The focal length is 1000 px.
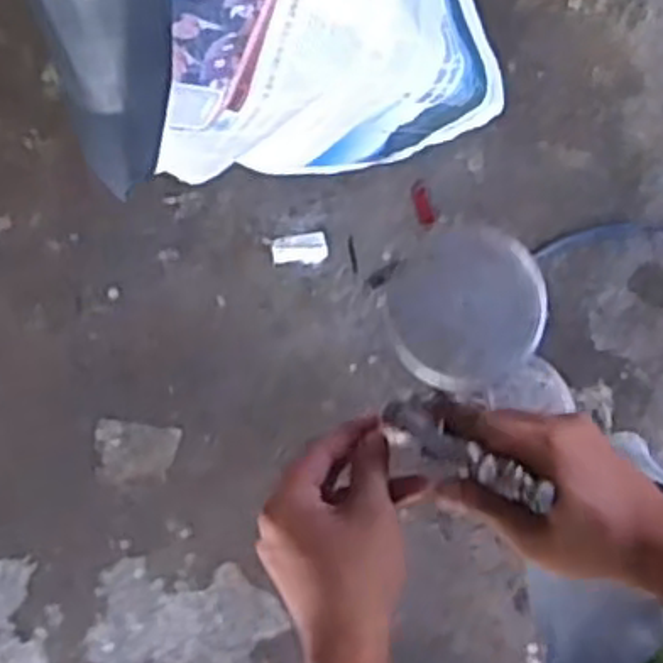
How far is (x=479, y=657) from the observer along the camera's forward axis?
57.93 inches

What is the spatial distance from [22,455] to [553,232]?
0.846 meters

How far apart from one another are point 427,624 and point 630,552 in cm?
102.7

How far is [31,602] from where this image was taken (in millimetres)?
1583

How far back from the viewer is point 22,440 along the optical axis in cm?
157.8

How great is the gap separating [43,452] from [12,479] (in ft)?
0.192

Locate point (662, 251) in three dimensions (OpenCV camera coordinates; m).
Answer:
(0.486, -0.117, 1.415)

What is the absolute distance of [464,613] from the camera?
1488 mm

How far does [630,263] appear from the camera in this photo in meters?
1.419

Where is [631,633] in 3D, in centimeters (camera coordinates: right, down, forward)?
(19.5, 19.5, 64.5)

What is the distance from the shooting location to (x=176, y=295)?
5.099 ft

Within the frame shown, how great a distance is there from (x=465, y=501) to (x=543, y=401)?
2.869 ft

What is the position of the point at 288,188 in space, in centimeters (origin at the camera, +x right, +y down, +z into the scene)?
(-6.1, -21.7, 152.3)

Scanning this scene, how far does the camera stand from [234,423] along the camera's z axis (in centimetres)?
158.3

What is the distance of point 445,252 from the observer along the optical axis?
49.1cm

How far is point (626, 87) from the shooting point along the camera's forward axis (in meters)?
1.454

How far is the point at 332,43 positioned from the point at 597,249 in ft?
1.792
